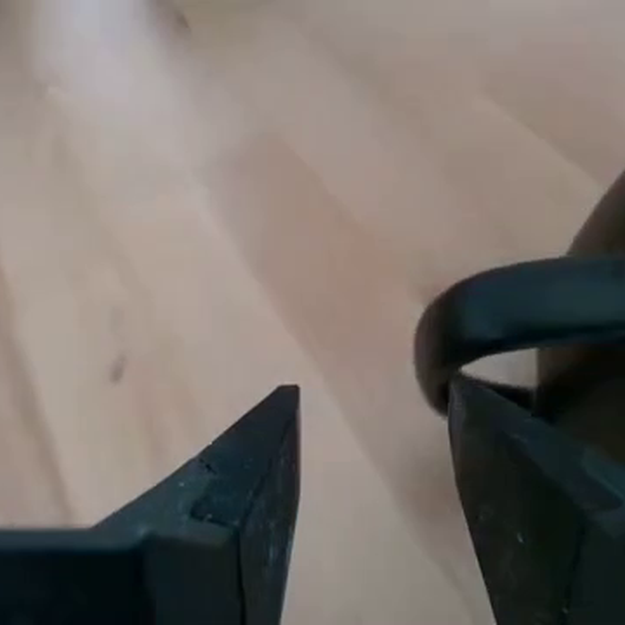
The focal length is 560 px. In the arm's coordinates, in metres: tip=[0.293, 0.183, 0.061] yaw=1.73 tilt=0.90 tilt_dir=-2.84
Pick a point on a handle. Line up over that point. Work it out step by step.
Handle: pixel (563, 301)
Going straight down, the gripper lands at: (400, 497)
Offset right in the picture ~ 0.034 m
Offset up in the picture ~ 0.012 m
Picture right, in the arm's axes = (cos(yaw), sin(yaw)) = (cos(1.73), sin(1.73)) = (-0.159, 0.987)
Picture up, in the arm's axes = (-sin(yaw), cos(yaw)) = (-0.987, -0.159)
Move = offset right * picture right + offset up * picture up = 0.034 * (-0.159, 0.987) + 0.012 * (-0.987, -0.159) = (-0.017, 0.032) m
Target = tip + move = (0.293, 0.183) + (-0.017, 0.032) = (0.276, 0.215) m
Length of the move = sqrt((-0.017)**2 + 0.032**2) = 0.036 m
Lined up before moving (within 0.02 m)? 0.036 >= 0.02, so no
